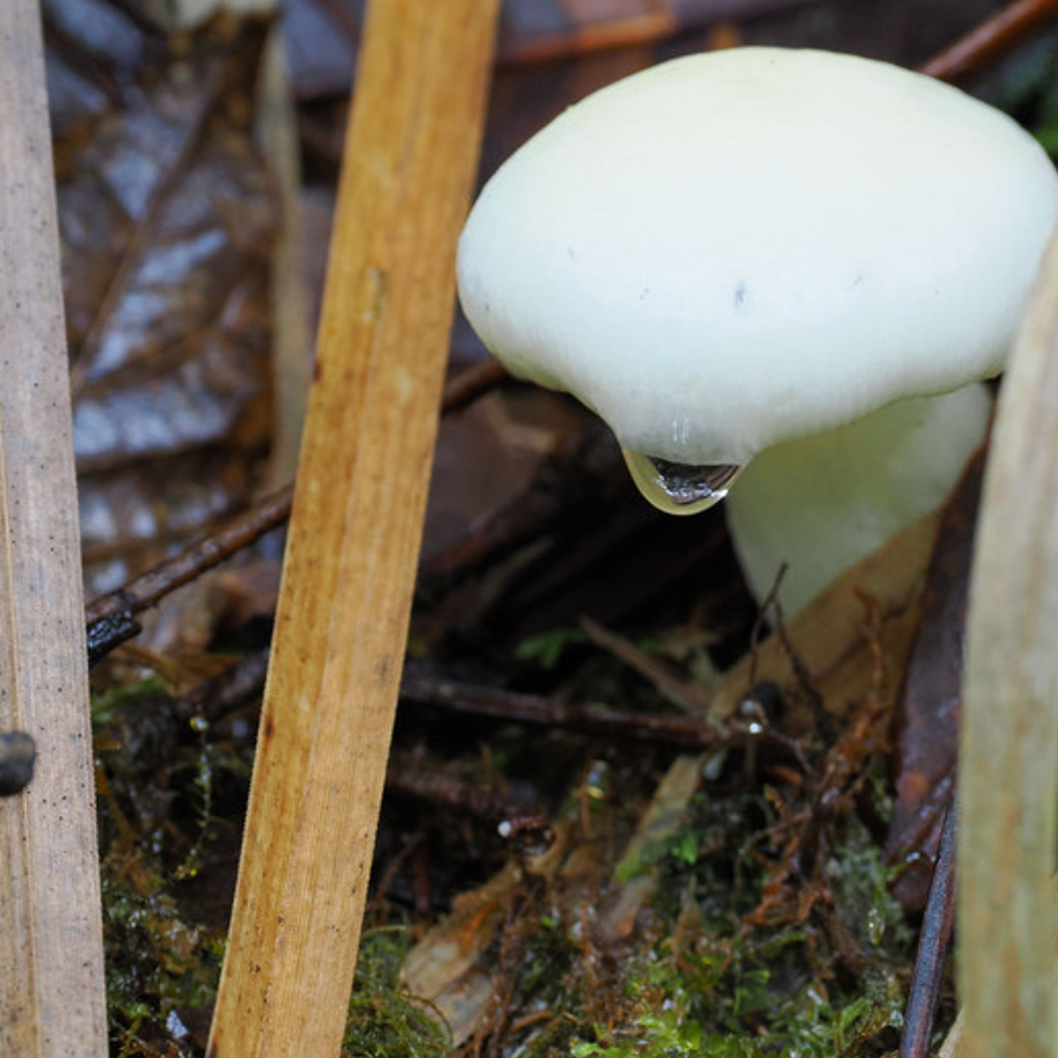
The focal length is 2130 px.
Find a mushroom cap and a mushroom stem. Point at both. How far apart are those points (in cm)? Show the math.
Mushroom cap: pixel (759, 247), depth ≈ 11.4 cm
Mushroom stem: pixel (849, 489), depth ≈ 14.0 cm
Offset across the image ≈ 1.4 cm
Depth offset = 14.0 − 11.4 = 2.6 cm
Distance = √(offset across the image² + depth offset²) = √(1.4² + 2.6²) = 3.0 cm
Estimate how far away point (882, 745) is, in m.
0.135
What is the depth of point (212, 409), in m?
0.160
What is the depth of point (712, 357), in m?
0.113
